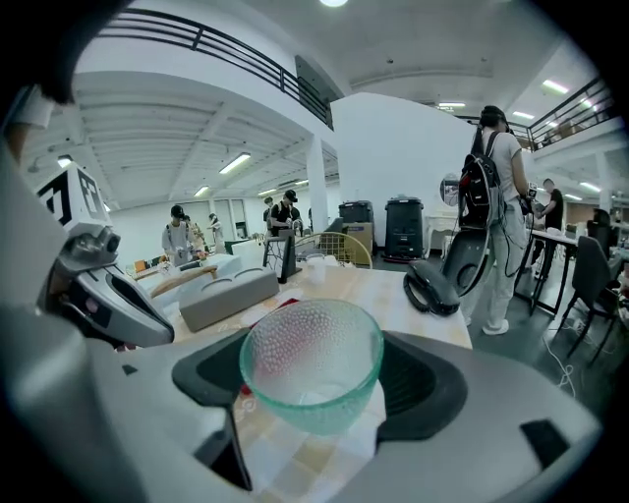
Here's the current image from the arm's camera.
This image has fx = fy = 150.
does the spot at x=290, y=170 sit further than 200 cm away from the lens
yes
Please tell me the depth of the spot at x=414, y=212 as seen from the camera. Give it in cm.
194.8
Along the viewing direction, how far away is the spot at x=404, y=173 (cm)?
227.2
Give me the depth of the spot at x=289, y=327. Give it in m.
0.095
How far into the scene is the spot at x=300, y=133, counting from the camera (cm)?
210.1
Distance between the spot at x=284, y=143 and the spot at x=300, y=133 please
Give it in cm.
77.1
